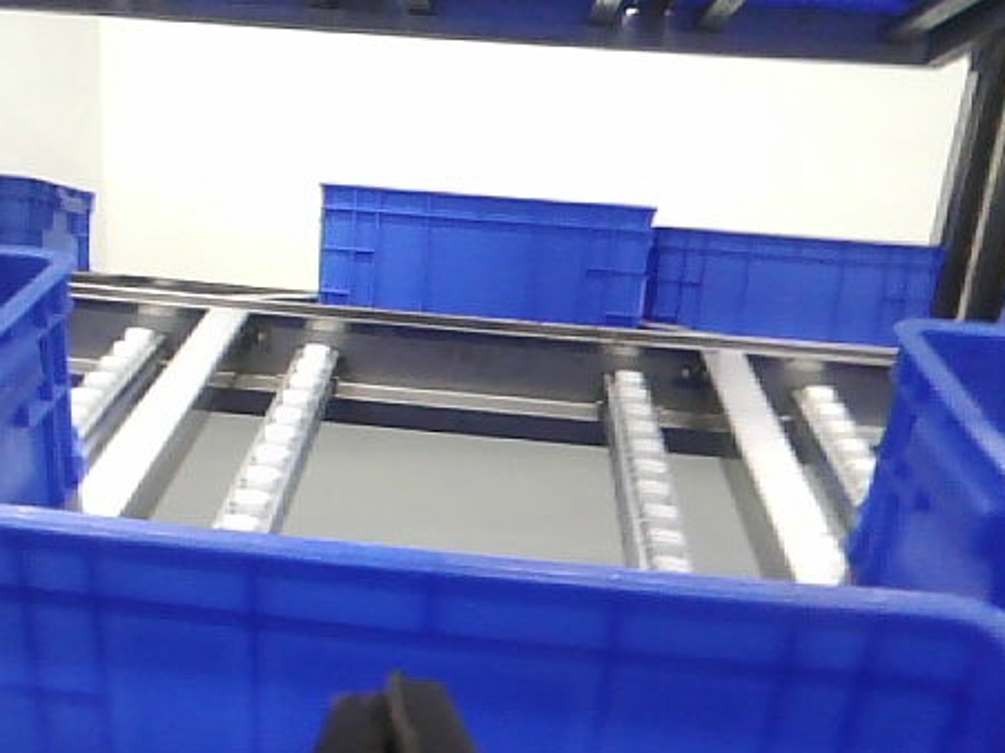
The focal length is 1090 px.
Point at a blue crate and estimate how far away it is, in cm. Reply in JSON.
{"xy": [495, 257], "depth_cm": 128.6}
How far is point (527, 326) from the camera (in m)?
1.01
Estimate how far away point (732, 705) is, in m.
0.41
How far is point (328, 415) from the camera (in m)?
1.02
